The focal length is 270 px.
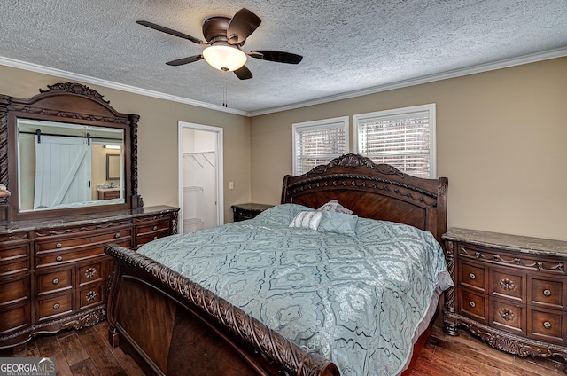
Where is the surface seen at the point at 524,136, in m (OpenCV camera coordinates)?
(2.29, -0.49, 2.59)

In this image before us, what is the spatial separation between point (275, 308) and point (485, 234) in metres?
2.46

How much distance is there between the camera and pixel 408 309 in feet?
5.79

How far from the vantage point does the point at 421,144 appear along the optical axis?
324cm

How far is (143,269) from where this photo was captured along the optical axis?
172cm

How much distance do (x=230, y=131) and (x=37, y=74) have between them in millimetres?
2543

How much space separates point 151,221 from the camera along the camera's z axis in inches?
130

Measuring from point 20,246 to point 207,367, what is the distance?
7.48ft

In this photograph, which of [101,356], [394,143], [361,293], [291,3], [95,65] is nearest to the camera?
[361,293]

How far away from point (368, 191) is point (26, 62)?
384 cm

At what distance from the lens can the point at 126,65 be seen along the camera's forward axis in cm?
274

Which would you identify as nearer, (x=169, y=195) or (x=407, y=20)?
(x=407, y=20)

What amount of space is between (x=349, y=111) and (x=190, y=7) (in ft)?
8.33

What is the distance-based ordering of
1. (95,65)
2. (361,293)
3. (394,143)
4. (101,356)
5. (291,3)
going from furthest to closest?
(394,143) → (95,65) → (101,356) → (291,3) → (361,293)

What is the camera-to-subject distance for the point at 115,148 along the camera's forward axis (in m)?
3.37

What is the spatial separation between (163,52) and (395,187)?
9.08 feet

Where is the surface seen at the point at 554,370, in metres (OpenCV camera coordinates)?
(2.14, 1.44, 2.15)

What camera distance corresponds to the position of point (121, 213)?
10.4ft

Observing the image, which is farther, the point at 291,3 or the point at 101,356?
the point at 101,356

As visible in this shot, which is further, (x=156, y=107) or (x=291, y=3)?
(x=156, y=107)

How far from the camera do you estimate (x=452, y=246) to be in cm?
260

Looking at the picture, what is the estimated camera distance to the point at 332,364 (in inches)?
33.3

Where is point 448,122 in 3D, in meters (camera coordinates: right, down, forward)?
(1.83, -0.72, 3.02)
